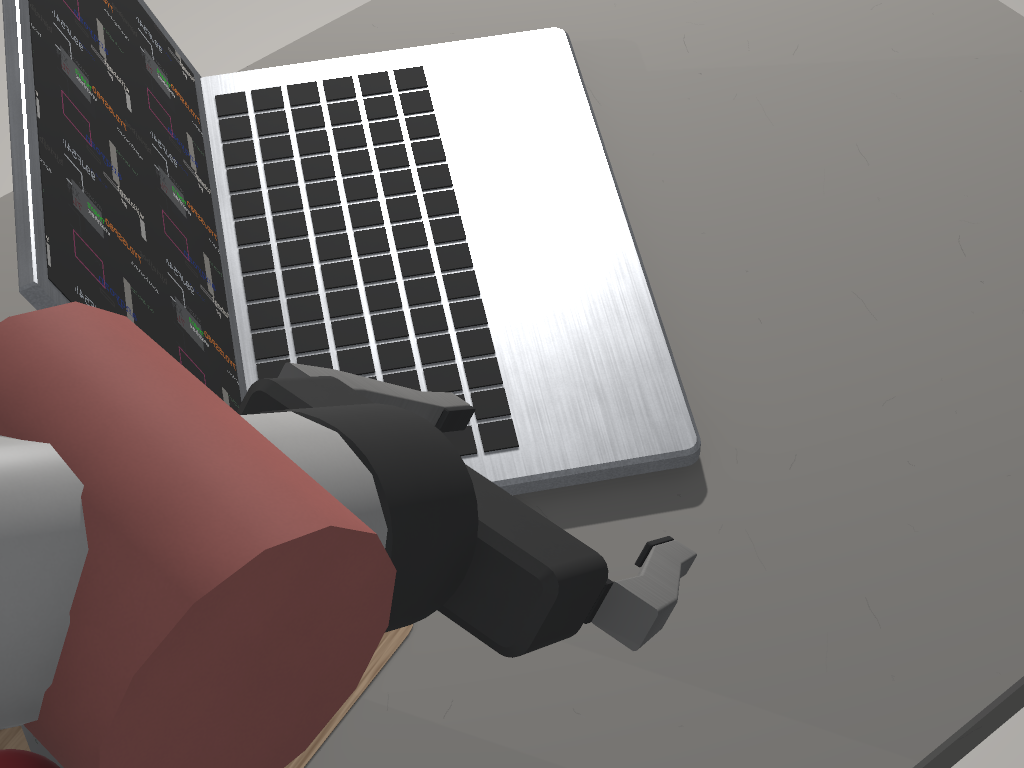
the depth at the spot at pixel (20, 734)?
86.4 cm.
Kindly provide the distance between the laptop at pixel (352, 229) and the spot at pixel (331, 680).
56.1 cm.
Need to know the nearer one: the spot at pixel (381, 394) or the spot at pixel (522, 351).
The spot at pixel (381, 394).
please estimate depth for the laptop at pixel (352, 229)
103.2 cm.
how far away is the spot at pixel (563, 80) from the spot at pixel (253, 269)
20.4 cm.
